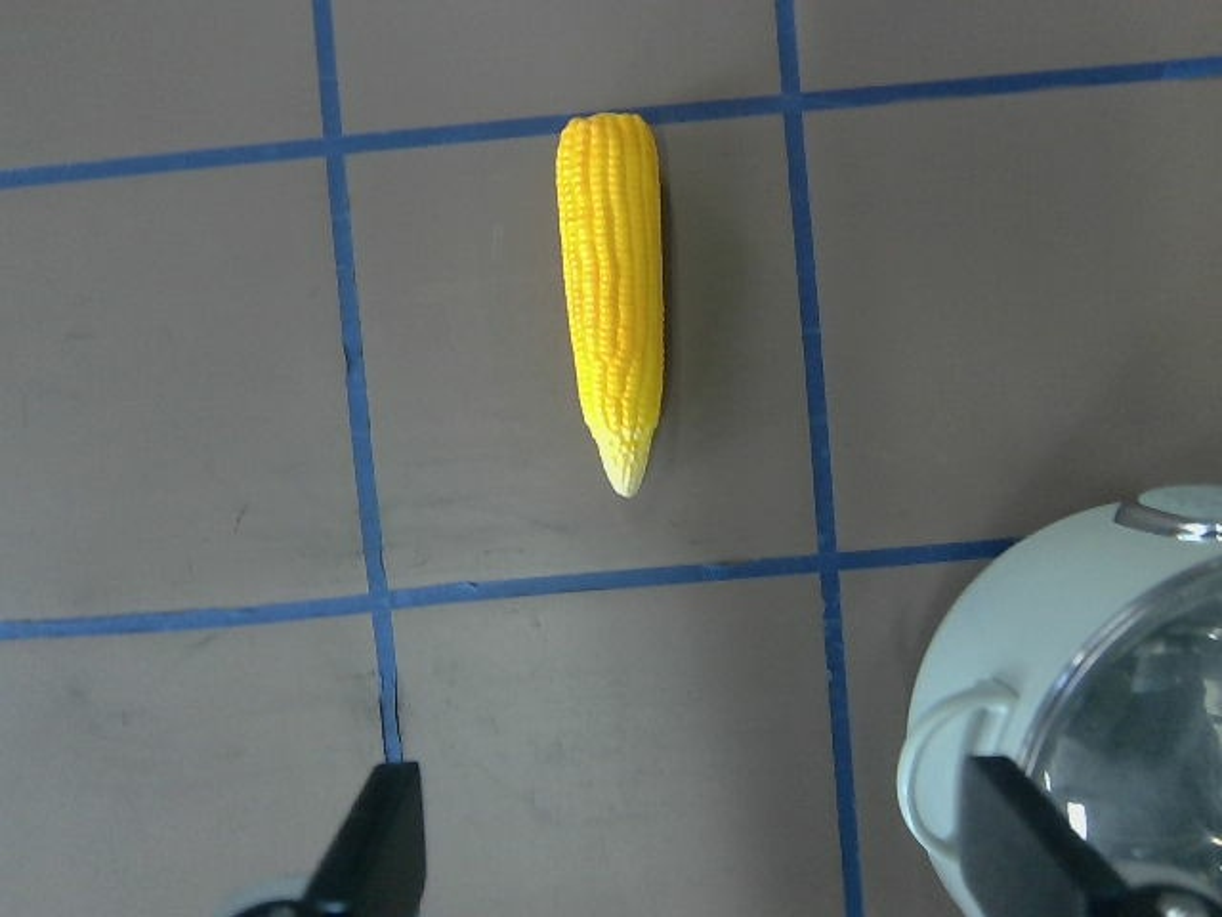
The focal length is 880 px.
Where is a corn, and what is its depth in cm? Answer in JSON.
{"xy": [608, 195], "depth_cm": 39.1}
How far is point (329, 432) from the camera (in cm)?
43.8
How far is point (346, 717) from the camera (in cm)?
44.4
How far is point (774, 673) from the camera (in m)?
0.44
